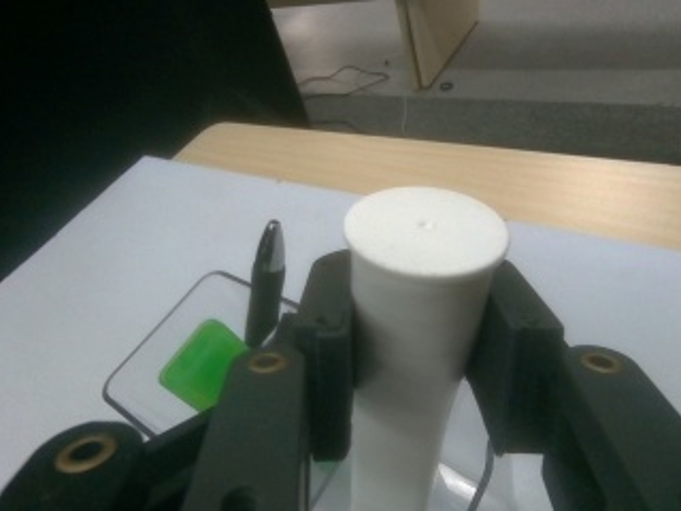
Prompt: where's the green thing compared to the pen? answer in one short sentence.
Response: the green thing is next to the pen, on its left.

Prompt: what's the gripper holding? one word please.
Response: cup

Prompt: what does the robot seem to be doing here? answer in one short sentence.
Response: it seems to be picking up or placing an object at a table.

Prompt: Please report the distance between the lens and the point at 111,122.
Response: 100.7 cm.

